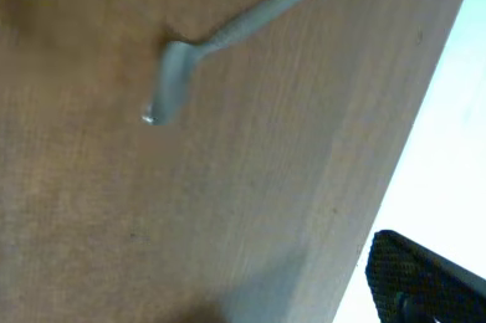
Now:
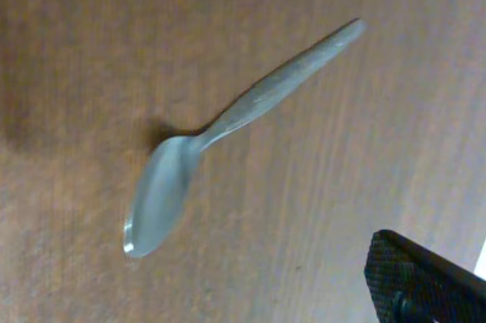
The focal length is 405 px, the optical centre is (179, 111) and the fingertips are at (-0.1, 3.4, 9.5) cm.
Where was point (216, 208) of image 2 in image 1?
[200, 116]
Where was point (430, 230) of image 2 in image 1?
[349, 173]
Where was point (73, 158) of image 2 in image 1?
[104, 45]
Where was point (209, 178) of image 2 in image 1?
[198, 87]
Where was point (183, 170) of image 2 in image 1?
[185, 73]
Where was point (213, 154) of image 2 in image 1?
[203, 66]
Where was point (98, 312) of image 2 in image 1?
[100, 193]
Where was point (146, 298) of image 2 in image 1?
[137, 187]
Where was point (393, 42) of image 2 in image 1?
out of view
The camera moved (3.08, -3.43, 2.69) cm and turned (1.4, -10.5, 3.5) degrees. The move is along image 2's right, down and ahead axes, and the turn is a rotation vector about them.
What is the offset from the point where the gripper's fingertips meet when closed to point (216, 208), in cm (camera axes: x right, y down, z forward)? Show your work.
In image 1: (200, 116)
Lens distortion: small
Corrected for the turn = (200, 116) rotated by (-1.4, 10.5, -3.5) degrees = (277, 123)
Disparity in y = 123 - 208 = -85 px
Pixels from centre = 123 - 111 = 12 px
Depth = (focal length * move down - pixels from centre * move ahead) / disparity = (405 * (-3.43) - 12 * 2.69) / (-85) = (-1389.15 - 32.28) / (-85) = -1421.43 / (-85) = 16.7 cm
Right of the camera = (x - centre x) * depth / focal length = (216 - 179) * 16.7 / 405 = 1.5 cm
Down from the camera = (y - centre y) * depth / focal length = (208 - 111) * 16.7 / 405 = 4.0 cm
Offset = (right, down, depth) - fingertips = (1.5, 4.0, 16.7) - (-0.1, 3.4, 9.5) = (1.6, 0.6, 7.2) cm
Would closing now pinch that exact spot? no
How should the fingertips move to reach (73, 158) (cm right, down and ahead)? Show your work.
In image 1: (104, 45)
Lens distortion: small
Corrected for the turn = (104, 45) rotated by (-1.4, 10.5, -3.5) degrees = (176, 59)
Disparity in x = 176 - 73 = 103 px
Pixels from centre = 176 - 179 = -3 px
Depth = (focal length * move right - pixels from centre * move ahead) / disparity = (405 * 3.08 - (-3) * 2.69) / 103 = (1247.4 - (-8.07)) / 103 = 1255.47 / 103 = 12.2 cm
Right of the camera = (x - centre x) * depth / focal length = (73 - 179) * 12.2 / 405 = -3.2 cm
Down from the camera = (y - centre y) * depth / focal length = (158 - 111) * 12.2 / 405 = 1.4 cm
Offset = (right, down, depth) - fingertips = (-3.2, 1.4, 12.2) - (-0.1, 3.4, 9.5) = (-3.1, -2.0, 2.7) cm
Would closing now pinch that exact spot? no
